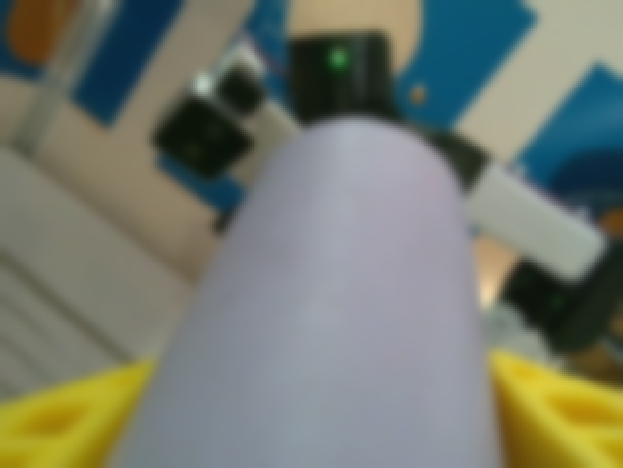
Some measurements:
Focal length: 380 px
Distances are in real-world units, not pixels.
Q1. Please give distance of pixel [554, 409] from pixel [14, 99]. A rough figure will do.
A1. about 897 millimeters

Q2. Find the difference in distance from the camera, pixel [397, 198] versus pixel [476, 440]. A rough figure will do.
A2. about 35 millimeters

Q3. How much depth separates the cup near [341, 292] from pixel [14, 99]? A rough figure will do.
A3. about 619 millimeters

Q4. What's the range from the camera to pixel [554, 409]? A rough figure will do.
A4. about 66 millimeters

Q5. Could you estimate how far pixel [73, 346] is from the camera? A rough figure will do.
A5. about 440 millimeters

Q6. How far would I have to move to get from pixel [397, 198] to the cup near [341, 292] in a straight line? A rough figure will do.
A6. about 36 millimeters

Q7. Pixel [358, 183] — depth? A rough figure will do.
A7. about 98 millimeters

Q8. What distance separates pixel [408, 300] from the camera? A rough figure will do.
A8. about 73 millimeters

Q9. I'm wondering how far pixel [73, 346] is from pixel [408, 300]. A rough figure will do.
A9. about 485 millimeters

